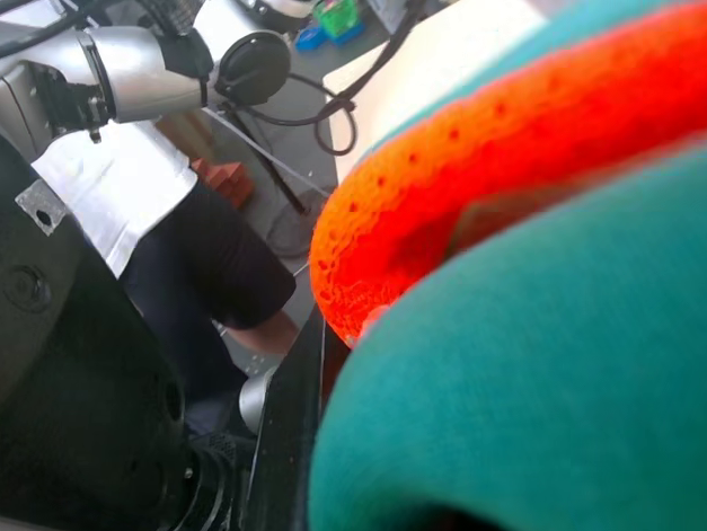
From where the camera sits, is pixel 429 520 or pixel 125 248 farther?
pixel 125 248

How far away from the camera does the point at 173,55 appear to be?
326 mm

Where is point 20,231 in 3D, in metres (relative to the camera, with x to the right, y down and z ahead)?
(-0.159, -0.016, 0.208)

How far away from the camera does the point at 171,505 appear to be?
0.986 ft

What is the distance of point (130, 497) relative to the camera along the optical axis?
25.0cm

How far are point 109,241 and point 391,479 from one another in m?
0.64

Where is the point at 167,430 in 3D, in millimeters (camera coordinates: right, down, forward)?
(-128, 113, 303)

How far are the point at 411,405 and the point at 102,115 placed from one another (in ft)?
1.12

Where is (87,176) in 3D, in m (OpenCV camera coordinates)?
(-0.347, -0.116, 0.571)

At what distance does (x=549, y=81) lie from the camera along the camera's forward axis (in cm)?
6.5

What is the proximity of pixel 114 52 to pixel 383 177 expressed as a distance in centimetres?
32.7

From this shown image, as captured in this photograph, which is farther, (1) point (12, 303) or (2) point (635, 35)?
(1) point (12, 303)

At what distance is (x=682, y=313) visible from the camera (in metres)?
0.04

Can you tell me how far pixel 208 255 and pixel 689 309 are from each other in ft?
2.32

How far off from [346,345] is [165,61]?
0.33 meters

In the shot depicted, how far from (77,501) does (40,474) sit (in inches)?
1.11

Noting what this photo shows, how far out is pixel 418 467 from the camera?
51mm

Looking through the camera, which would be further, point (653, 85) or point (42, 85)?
point (42, 85)

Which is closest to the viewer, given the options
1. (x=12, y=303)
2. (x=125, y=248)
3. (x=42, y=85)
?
(x=12, y=303)

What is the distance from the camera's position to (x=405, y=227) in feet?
0.21

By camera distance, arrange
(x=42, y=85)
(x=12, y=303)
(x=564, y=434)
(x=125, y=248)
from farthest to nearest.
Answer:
(x=125, y=248)
(x=42, y=85)
(x=12, y=303)
(x=564, y=434)

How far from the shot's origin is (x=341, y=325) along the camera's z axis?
71 mm

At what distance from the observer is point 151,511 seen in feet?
0.89
